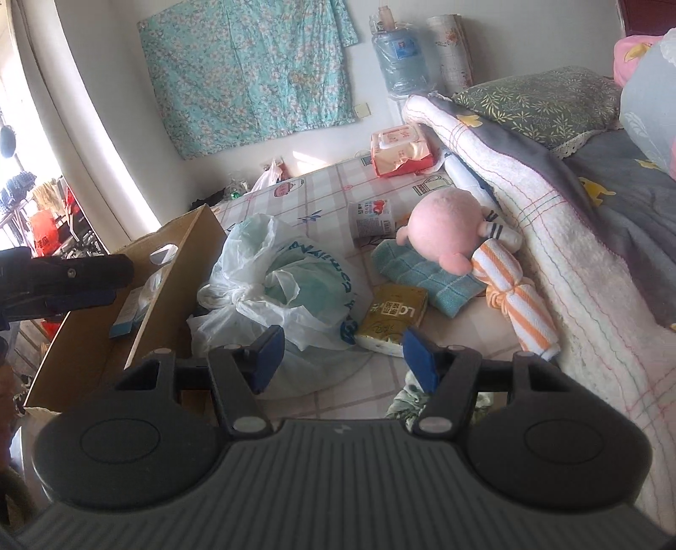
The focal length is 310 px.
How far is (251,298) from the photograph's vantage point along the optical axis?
0.967 ft

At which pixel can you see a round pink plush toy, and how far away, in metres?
(443, 228), 0.306 metres

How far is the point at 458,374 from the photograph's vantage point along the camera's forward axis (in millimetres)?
76

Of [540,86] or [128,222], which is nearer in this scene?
[540,86]

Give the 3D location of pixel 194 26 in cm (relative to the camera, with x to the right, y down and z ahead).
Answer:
(-92.7, -144.3, 143.0)

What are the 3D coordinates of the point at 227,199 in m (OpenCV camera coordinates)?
(-0.747, -0.368, 1.941)

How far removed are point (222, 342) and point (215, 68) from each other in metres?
1.96

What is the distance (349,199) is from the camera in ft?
1.90

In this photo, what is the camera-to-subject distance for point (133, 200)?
152.0cm

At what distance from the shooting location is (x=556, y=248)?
0.824ft

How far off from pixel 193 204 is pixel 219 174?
28.0 cm

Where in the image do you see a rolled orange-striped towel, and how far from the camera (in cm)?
[519,304], 23.9 cm

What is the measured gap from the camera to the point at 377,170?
56.6 centimetres

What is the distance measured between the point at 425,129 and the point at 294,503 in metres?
0.69

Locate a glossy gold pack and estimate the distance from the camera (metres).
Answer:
[392,317], 0.296 metres

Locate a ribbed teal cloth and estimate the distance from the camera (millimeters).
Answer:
(423,275), 343 millimeters

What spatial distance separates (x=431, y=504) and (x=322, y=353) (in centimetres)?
26.8

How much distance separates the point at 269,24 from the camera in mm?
1496

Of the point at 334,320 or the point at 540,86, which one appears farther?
the point at 540,86

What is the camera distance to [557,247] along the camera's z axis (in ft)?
0.82

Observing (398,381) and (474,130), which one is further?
(474,130)
